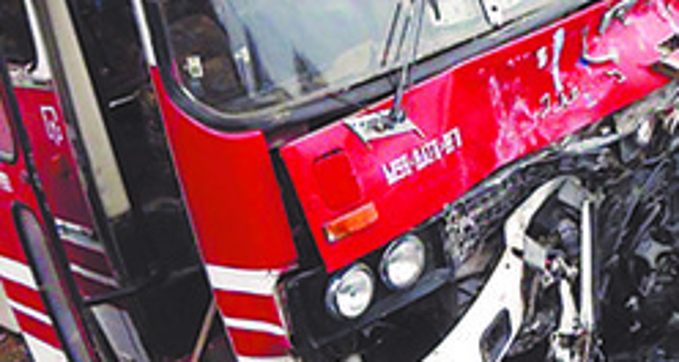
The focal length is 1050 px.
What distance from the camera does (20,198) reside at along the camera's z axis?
15.4 feet

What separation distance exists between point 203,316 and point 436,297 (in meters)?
1.50

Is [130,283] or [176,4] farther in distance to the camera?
[130,283]

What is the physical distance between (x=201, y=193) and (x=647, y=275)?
189cm

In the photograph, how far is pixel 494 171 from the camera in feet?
13.1

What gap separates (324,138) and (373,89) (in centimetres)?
27

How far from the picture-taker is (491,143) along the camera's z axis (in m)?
3.98

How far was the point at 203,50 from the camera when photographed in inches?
147

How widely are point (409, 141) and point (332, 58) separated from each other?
40 centimetres

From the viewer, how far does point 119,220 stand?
489cm

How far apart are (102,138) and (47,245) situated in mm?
577

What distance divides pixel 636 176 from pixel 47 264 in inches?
102

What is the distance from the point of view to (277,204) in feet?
12.1

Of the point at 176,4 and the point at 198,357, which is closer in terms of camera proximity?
the point at 176,4

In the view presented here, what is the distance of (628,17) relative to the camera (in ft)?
14.6

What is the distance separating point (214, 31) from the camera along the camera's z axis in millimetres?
3703

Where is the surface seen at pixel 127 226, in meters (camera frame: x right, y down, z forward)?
(-0.94, 0.20, 4.93)

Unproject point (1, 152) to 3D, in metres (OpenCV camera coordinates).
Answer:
(-1.44, -0.13, 4.78)

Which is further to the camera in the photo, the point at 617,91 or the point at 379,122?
the point at 617,91

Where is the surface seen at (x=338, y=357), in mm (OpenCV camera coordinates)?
(3, 648, 3970)

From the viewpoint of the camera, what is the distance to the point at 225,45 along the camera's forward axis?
12.2 ft
